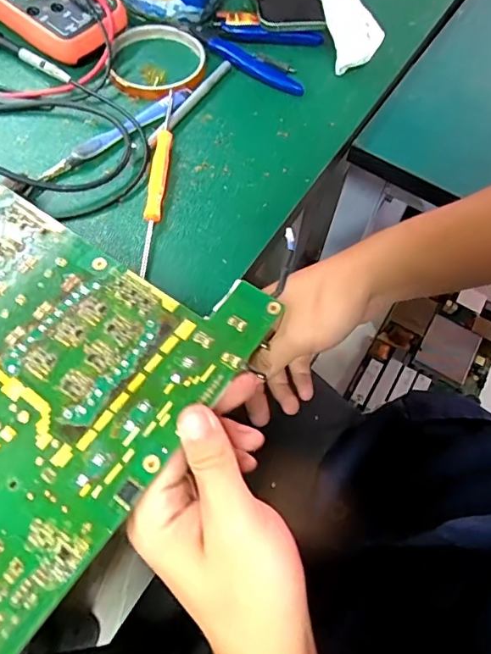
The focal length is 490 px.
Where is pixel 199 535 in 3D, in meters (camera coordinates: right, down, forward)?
(-0.020, 0.091, 0.218)

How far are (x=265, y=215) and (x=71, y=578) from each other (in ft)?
0.823

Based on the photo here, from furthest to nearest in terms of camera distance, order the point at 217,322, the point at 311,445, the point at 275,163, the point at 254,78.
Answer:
the point at 311,445, the point at 254,78, the point at 275,163, the point at 217,322

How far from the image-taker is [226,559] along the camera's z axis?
20.8 centimetres

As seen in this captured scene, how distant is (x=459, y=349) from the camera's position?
3.026 ft

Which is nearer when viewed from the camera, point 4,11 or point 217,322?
point 217,322

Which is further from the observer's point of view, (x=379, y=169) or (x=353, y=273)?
(x=379, y=169)

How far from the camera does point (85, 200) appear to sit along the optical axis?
352mm

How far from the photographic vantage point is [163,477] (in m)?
0.227

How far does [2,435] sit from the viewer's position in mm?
238

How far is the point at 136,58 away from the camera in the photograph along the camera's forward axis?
42.0cm

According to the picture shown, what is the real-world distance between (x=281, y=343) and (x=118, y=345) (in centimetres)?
11.3

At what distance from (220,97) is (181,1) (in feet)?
0.312

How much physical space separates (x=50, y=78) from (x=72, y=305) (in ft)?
0.811

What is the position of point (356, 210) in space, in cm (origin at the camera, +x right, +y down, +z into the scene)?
(11.6, -12.1, 49.8)

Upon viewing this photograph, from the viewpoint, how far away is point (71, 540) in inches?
8.55

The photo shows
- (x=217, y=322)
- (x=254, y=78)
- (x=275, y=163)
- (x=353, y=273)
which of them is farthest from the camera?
(x=254, y=78)

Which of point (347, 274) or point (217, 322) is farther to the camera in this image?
point (347, 274)

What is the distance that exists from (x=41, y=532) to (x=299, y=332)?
181 mm

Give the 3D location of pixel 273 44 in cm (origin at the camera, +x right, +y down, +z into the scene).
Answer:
(2.6, -25.5, 43.1)

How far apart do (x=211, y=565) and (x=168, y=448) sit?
0.175 feet

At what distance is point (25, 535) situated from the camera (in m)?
0.219

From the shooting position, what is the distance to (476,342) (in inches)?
36.38
